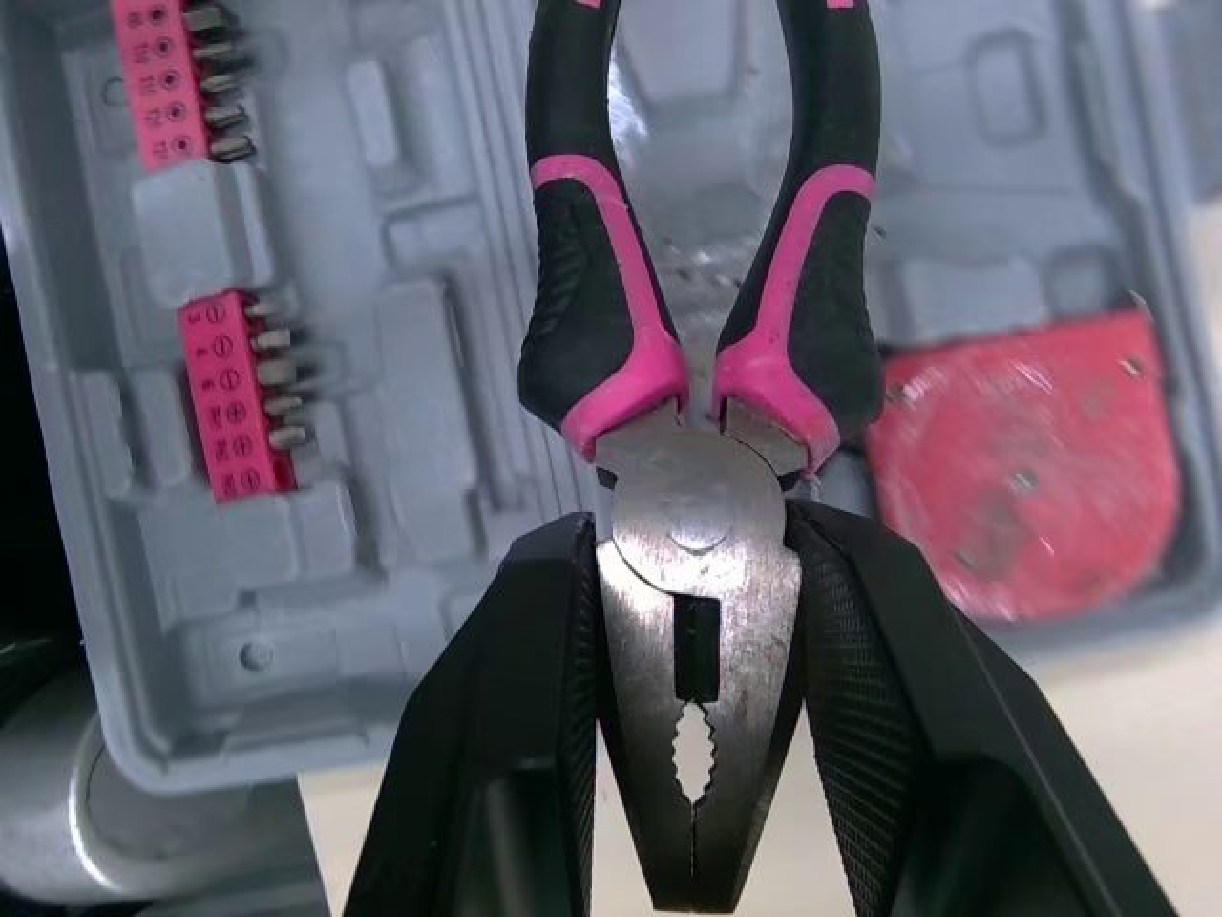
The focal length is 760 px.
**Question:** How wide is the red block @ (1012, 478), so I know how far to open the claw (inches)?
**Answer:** 2.2 in

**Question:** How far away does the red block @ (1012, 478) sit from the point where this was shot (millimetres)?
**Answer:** 148 mm

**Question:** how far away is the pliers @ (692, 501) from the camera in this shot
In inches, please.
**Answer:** 3.4 in

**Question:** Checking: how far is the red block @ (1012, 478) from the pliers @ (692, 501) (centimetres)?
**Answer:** 9.3 cm

